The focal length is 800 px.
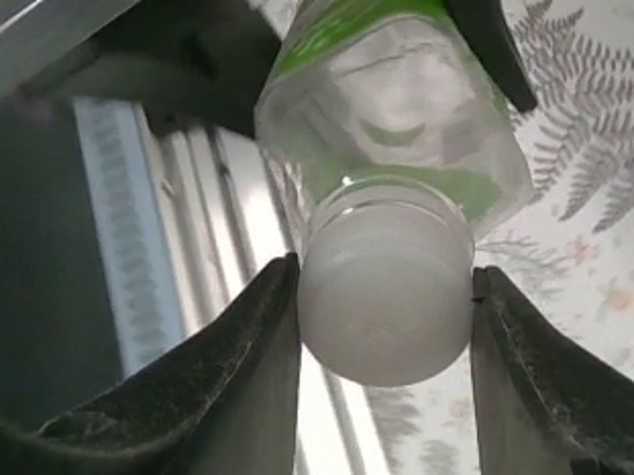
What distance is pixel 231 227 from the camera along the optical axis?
0.472 meters

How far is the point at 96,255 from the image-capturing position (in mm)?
499

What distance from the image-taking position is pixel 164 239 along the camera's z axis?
19.10 inches

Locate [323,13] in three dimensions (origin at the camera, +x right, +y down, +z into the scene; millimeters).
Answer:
(2, -57, 203)

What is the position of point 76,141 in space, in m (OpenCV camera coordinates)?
(-0.151, -0.061, 0.521)

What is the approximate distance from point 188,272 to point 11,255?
4.89 inches

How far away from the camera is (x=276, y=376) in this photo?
11.1 centimetres

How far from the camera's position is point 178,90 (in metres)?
0.190

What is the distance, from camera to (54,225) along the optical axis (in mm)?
514

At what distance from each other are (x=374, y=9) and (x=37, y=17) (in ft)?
0.324

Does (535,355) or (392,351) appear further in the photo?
(392,351)

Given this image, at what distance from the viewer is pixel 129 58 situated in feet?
0.549

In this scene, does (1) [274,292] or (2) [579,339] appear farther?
(2) [579,339]

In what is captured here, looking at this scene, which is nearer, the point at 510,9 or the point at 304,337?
the point at 304,337

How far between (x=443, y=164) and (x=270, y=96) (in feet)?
0.146

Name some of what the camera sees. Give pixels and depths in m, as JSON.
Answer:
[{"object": "white cap", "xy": [384, 282], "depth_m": 0.137}]

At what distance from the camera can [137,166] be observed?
0.502 metres

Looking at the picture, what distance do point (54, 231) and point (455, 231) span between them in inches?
16.19
